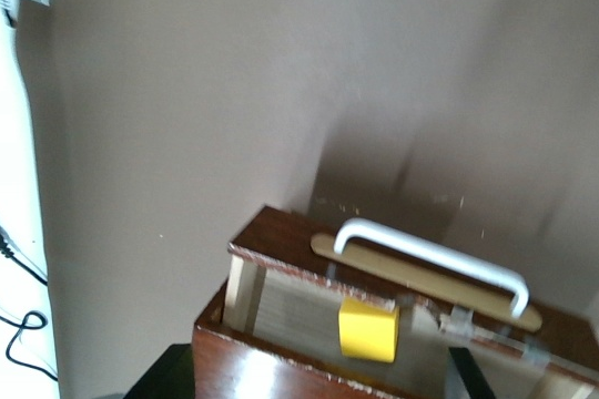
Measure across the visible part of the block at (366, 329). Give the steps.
Actual size ≈ 5.2 cm
Opposite edges: (339, 326), (397, 334)
Size in the image = √((397 − 339)² + (334 − 326)²) = 59 px
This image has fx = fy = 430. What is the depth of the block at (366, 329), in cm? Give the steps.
Distance from the camera = focal length × actual size / size in the image = 430 × 5.2 / 59 = 37.9 cm
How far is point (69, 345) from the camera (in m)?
0.778
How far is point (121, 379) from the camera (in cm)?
78.8
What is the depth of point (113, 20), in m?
0.482
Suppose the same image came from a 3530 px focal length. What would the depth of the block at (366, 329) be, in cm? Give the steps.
Distance from the camera = focal length × actual size / size in the image = 3530 × 5.2 / 59 = 311.1 cm
